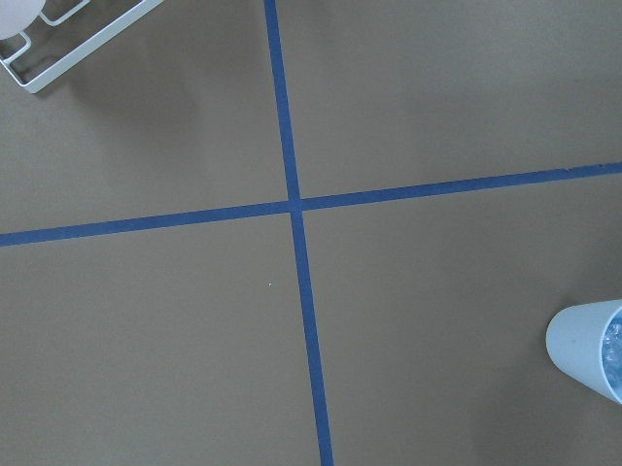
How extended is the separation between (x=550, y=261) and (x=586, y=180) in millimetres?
78

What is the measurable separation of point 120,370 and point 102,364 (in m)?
0.015

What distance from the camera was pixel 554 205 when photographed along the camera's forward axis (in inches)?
15.10

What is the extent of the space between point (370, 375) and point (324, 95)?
0.775 ft

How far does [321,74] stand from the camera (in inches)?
15.19

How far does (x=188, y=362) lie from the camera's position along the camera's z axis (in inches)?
14.24

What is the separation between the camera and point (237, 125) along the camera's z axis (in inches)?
14.94

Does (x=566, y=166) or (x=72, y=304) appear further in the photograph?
(x=566, y=166)

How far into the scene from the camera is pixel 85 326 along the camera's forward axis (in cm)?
36.1

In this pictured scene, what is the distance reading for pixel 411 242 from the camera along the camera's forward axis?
376mm

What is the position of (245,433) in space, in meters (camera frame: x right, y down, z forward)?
(-0.052, 0.157, 0.359)

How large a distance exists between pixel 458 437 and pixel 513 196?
0.669ft

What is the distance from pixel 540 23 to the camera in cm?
39.8

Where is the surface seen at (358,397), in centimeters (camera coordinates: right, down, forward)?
(3.8, 13.1, 36.4)

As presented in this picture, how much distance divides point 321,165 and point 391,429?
8.77 inches

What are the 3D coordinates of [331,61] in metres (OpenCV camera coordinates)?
(0.017, -0.149, 0.387)

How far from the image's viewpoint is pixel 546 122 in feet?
1.278

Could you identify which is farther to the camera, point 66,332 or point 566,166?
point 566,166

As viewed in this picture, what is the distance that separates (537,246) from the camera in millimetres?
380

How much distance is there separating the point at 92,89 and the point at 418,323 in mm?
334
